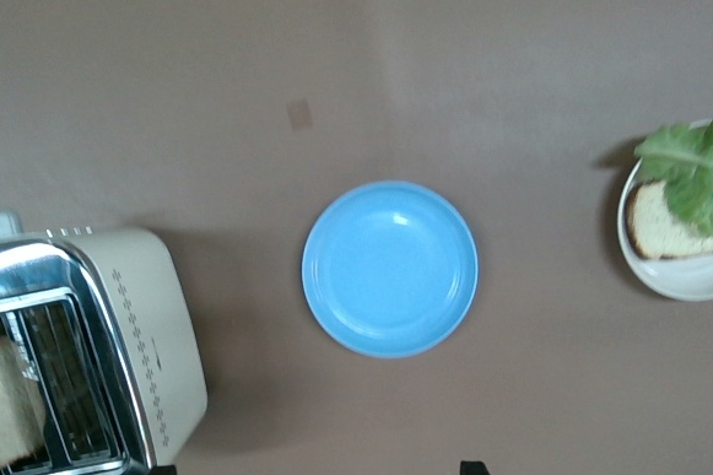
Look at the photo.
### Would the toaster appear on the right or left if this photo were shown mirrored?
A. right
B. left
A. right

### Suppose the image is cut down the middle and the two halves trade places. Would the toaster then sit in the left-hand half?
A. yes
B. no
B. no

